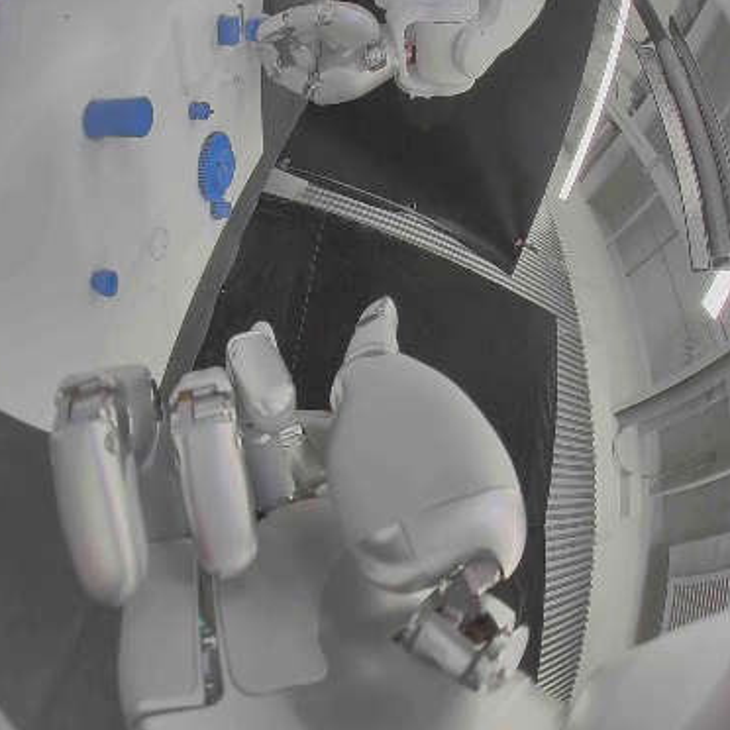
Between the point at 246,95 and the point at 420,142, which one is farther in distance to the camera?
the point at 420,142

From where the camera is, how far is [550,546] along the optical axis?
87.7 centimetres

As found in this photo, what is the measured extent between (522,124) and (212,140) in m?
1.183

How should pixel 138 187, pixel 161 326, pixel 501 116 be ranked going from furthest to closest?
pixel 501 116, pixel 161 326, pixel 138 187

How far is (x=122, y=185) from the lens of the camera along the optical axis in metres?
0.109

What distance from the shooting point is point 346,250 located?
36.79 inches

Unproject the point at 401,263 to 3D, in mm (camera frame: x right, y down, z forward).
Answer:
(141, -306, 980)

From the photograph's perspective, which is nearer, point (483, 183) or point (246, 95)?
point (246, 95)

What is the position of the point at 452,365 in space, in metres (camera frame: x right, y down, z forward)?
(0.315, 0.005, 0.938)

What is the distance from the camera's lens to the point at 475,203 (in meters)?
1.027

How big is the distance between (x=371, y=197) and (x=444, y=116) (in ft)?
1.300

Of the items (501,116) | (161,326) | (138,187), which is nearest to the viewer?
(138,187)

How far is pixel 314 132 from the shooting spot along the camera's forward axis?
83.9cm

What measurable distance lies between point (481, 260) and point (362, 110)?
0.769 m

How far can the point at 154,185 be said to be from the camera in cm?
14.4

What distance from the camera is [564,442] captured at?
101.8 centimetres

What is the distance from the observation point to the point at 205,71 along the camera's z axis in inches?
5.81

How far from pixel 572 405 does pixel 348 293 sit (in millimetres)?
1151

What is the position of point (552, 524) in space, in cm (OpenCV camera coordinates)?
(79.3, 54.7, 90.3)

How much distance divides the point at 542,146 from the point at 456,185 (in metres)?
0.441

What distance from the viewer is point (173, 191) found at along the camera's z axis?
173 millimetres

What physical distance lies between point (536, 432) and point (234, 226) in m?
1.180

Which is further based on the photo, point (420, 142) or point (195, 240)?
point (420, 142)
